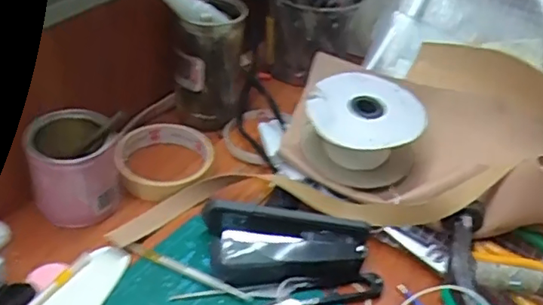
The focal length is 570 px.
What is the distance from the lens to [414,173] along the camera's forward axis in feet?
1.680

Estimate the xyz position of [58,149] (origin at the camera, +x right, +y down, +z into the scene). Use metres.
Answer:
(-0.179, -0.002, 0.479)

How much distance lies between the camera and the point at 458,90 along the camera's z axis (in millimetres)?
546

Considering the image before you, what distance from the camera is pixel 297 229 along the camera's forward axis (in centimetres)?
44.0

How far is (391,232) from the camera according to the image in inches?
18.40

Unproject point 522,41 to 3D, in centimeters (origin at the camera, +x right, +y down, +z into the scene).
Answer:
(24.2, -10.7, 54.9)

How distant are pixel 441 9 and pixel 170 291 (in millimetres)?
379

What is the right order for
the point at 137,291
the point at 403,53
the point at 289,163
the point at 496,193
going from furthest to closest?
the point at 403,53
the point at 289,163
the point at 496,193
the point at 137,291

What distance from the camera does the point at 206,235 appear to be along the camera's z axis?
17.84 inches

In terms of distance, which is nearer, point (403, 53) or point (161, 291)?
point (161, 291)

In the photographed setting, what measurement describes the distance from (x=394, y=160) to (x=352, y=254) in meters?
0.118

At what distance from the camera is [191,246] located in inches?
17.65

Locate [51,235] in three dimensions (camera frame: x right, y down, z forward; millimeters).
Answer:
(-176, 66, 456)

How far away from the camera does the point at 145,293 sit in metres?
0.412

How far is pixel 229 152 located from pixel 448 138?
0.682 feet

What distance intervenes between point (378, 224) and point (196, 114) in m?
0.216

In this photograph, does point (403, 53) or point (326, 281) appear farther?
point (403, 53)

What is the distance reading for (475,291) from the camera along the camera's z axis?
408 millimetres

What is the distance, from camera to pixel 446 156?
52.2 centimetres

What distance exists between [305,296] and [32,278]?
0.655 ft

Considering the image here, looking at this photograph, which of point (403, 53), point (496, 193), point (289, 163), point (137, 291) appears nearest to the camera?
point (137, 291)

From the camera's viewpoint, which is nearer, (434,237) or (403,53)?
(434,237)

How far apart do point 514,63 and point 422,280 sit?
20.8 centimetres
